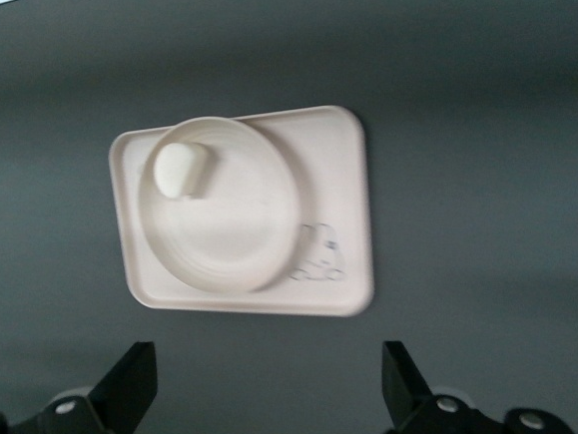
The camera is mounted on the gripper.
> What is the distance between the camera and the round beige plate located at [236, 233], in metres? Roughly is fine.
about 0.44 m
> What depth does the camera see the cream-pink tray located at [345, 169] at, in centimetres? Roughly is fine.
about 40 cm
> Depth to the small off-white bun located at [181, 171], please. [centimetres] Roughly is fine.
about 42 cm
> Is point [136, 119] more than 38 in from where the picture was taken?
no
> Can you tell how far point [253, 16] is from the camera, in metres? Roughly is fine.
about 0.40 m
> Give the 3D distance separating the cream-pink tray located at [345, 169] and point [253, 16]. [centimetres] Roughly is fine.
about 19 cm
